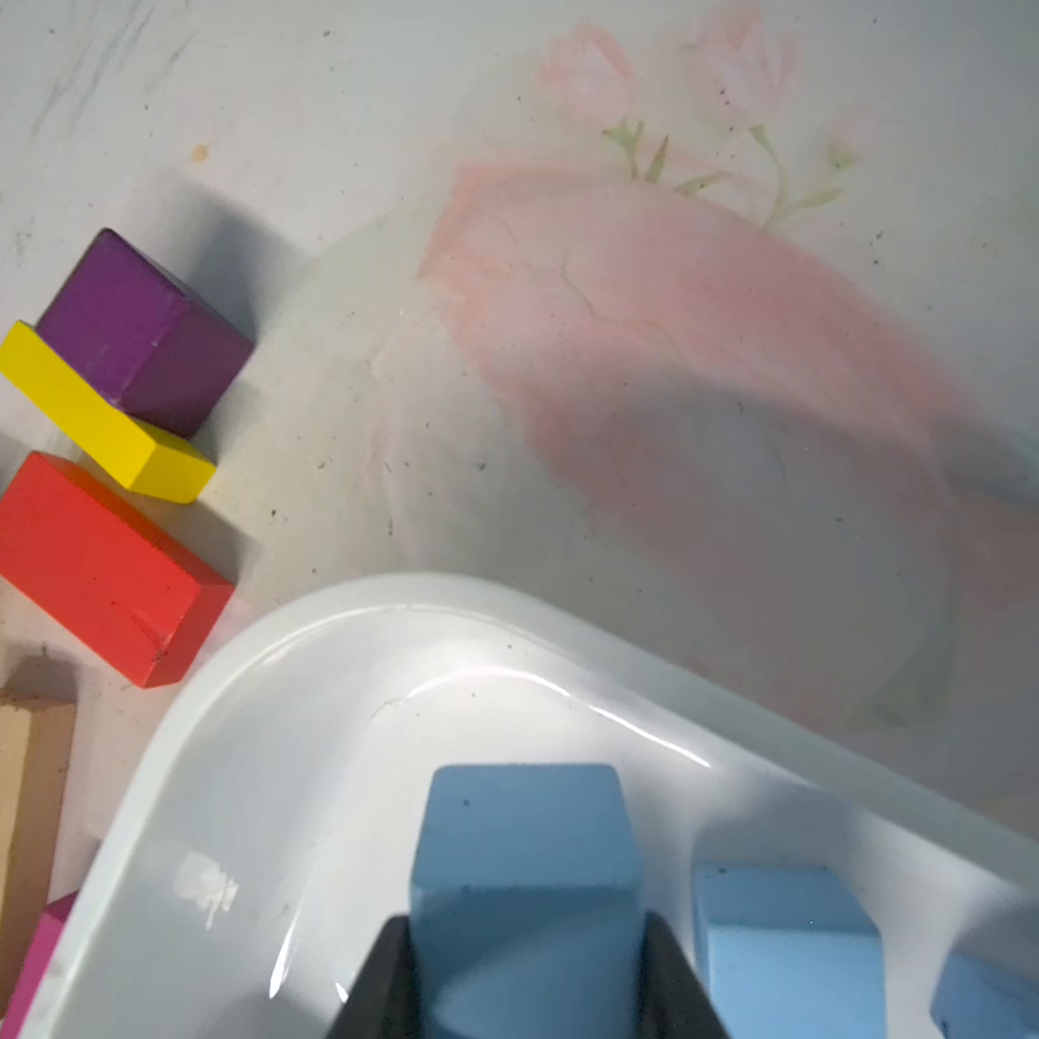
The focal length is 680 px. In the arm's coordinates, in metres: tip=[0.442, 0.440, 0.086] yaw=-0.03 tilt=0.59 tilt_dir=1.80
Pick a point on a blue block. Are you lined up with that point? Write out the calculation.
Blue block: at (524, 920)
Where the gripper would land: (515, 942)
Offset right in the picture: about 0.003 m
Offset up in the picture: about 0.007 m
Picture right, in the arm's axes = (cos(yaw), sin(yaw)) = (cos(-0.03), sin(-0.03)) = (1.000, -0.030)
Picture up, in the arm's axes = (-sin(yaw), cos(yaw)) = (0.030, 1.000)
Move = offset right * picture right + offset up * picture up = 0.003 * (1.000, -0.030) + 0.007 * (0.030, 1.000) = (0.003, 0.007) m
New position = tip + move = (0.442, 0.440) + (0.003, 0.007) = (0.445, 0.447) m
Length of the move = sqrt(0.003^2 + 0.007^2) = 0.008 m
Lined up (within 0.02 m)? 0.008 < 0.02, so yes
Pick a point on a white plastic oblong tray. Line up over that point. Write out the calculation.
White plastic oblong tray: at (250, 887)
Where the gripper would land: (515, 942)
Offset right in the picture: about -0.070 m
Offset up in the picture: about -0.013 m (measured parallel to the ground, though from here the point appears above the landing spot)
Picture right, in the arm's axes = (cos(yaw), sin(yaw)) = (cos(-0.03), sin(-0.03)) = (1.000, -0.030)
Picture up, in the arm's axes = (-sin(yaw), cos(yaw)) = (0.030, 1.000)
Move = offset right * picture right + offset up * picture up = -0.070 * (1.000, -0.030) + (-0.013) * (0.030, 1.000) = (-0.070, -0.011) m
New position = tip + move = (0.442, 0.440) + (-0.070, -0.011) = (0.372, 0.429) m
Length of the move = sqrt((-0.070)^2 + (-0.011)^2) = 0.071 m
Lined up already (within 0.02 m)? 0.071 >= 0.02, so no
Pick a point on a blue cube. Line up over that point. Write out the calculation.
Blue cube: at (784, 932)
Where the gripper would land: (515, 942)
Offset right in the picture: about 0.043 m
Offset up in the picture: about -0.009 m
Picture right, in the arm's axes = (cos(yaw), sin(yaw)) = (cos(-0.03), sin(-0.03)) = (1.000, -0.030)
Picture up, in the arm's axes = (-sin(yaw), cos(yaw)) = (0.030, 1.000)
Move = offset right * picture right + offset up * picture up = 0.043 * (1.000, -0.030) + (-0.009) * (0.030, 1.000) = (0.043, -0.010) m
New position = tip + move = (0.442, 0.440) + (0.043, -0.010) = (0.485, 0.430) m
Length of the move = sqrt(0.043^2 + (-0.010)^2) = 0.044 m
Lined up already (within 0.02 m)? 0.044 >= 0.02, so no
